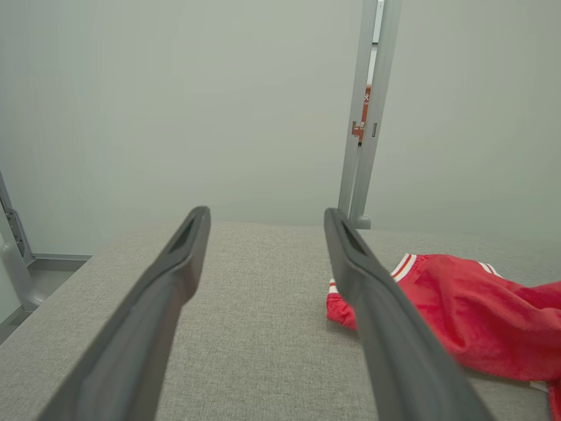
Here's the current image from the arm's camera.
> What is the depth value of the point at (542, 312)?
Depth: 229 mm.
> Please verify whether the lens is less than 310 mm from the point at (3, 149). True or false?
false
> Please tell me the depth of the point at (453, 200) as seen from the camera.
Approximately 821 mm.
> Of the point at (151, 355) and the point at (249, 327), which one is farther from the camera?
The farther one is the point at (249, 327).
> How much distance separates the camera from the point at (139, 334)?
About 61 mm from the camera.
